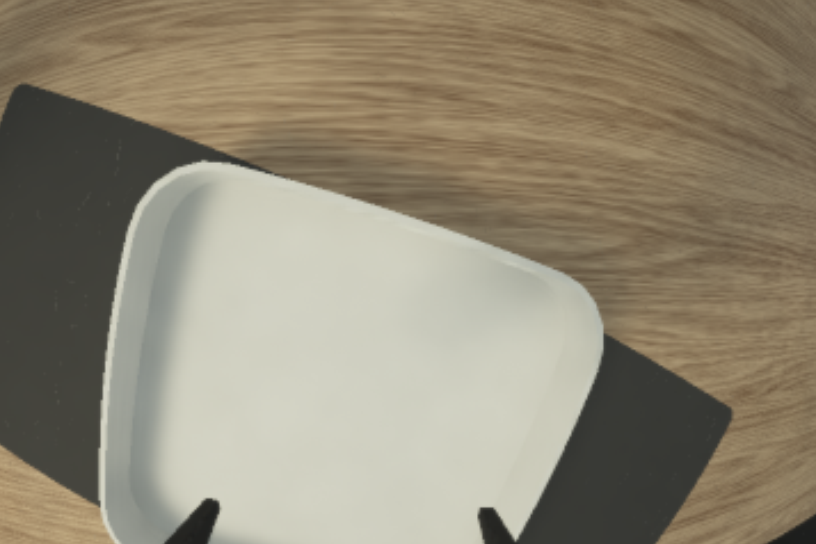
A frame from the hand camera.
The gripper needs to line up with the tray at [332, 394]; what side-to-side move does that take?
left: 1.5 centimeters
Compute the distance from the fingertips to point [750, 99].
about 41.5 centimeters
How much should the claw move across and up or down to aim at point [227, 216]?
left: 7.1 centimeters, up: 10.1 centimeters
How much farther forward along the approach axis is the tray at [332, 394] than the fingertips?
about 10.9 centimeters
What is the distance between the camera and point [227, 216]?
about 21.9 centimeters
